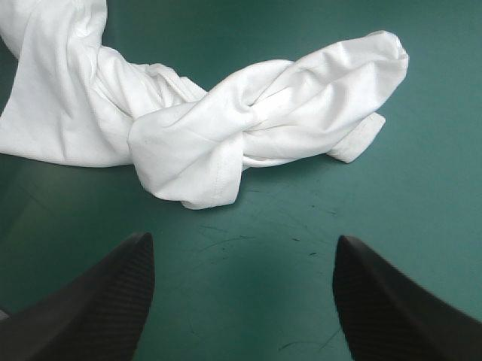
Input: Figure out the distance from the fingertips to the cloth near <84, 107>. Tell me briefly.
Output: Measured from the fingertips, the cloth near <84, 107> is 29.9 cm away.
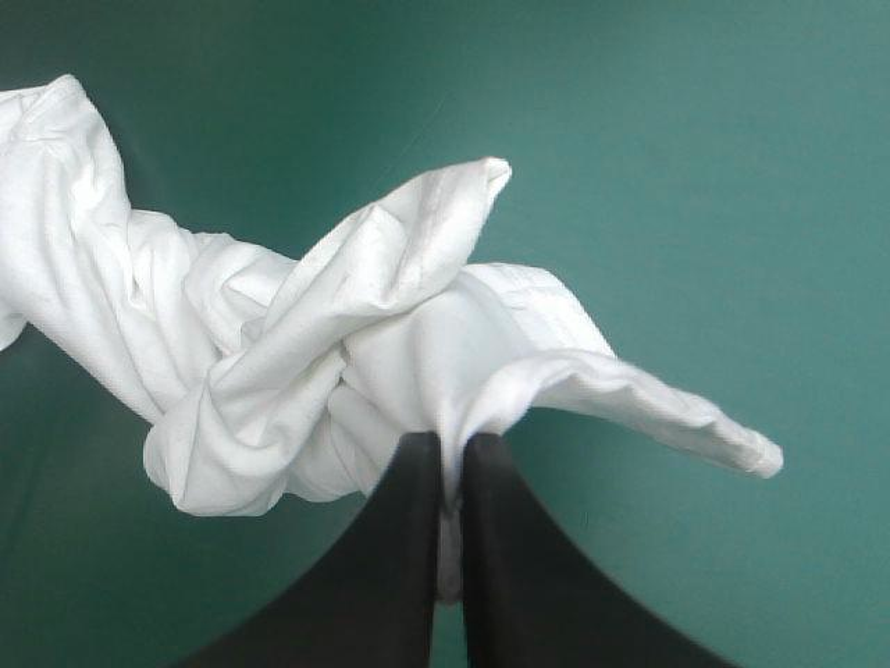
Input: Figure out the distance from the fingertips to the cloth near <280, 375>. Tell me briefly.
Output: Measured from the fingertips, the cloth near <280, 375> is 10.0 cm away.
